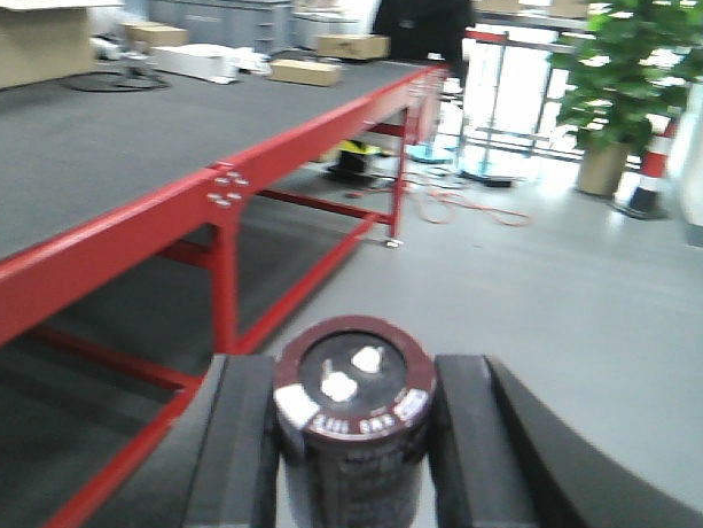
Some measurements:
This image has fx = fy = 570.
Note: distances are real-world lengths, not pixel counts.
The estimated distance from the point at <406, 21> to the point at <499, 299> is 1.33 m.
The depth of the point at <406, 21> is 2.56 m.
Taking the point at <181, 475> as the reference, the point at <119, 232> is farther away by 0.85 m.
